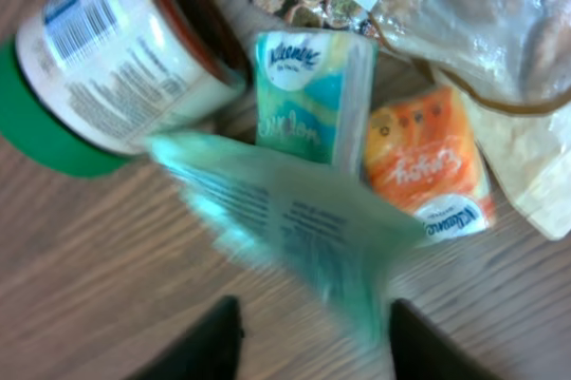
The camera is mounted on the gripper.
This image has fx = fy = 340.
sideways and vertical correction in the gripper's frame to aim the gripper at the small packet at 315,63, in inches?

left 0.1 inches; up 2.3 inches

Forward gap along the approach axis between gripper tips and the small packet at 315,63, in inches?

3.0 inches

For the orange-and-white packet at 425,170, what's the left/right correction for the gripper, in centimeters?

right 5.1 centimeters

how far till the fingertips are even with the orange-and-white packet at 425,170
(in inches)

3.3 inches

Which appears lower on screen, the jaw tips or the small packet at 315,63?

the jaw tips

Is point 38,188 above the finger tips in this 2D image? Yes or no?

yes

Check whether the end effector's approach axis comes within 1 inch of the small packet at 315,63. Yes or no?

no

